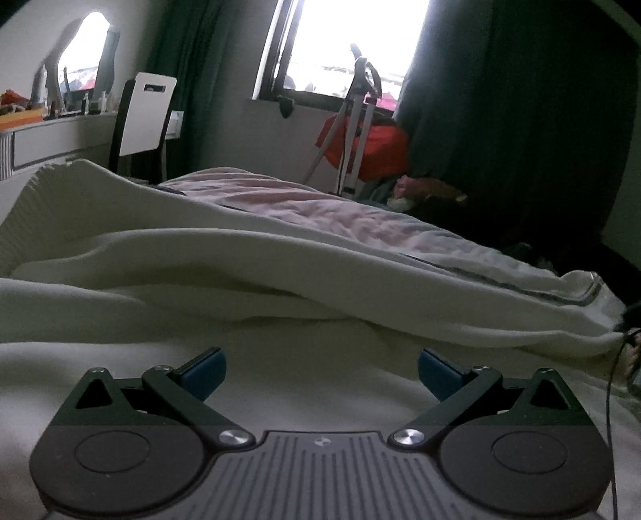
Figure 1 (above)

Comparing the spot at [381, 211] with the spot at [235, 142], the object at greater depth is the spot at [235, 142].
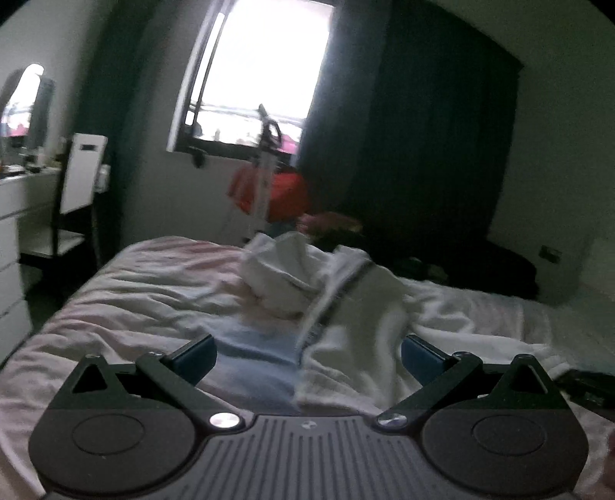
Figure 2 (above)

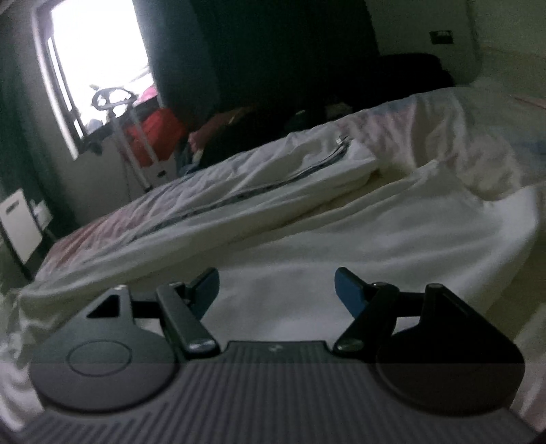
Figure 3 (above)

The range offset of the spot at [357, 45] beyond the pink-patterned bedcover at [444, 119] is 0.98 meters.
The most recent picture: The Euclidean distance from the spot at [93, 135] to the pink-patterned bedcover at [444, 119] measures 1.99 meters.
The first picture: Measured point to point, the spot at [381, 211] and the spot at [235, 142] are 1.35 meters apart.
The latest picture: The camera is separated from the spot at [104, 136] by 1.42 meters.
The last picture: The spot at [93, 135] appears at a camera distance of 1.41 meters.
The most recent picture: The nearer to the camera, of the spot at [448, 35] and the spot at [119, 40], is the spot at [448, 35].
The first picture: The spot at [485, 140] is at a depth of 1.30 meters.
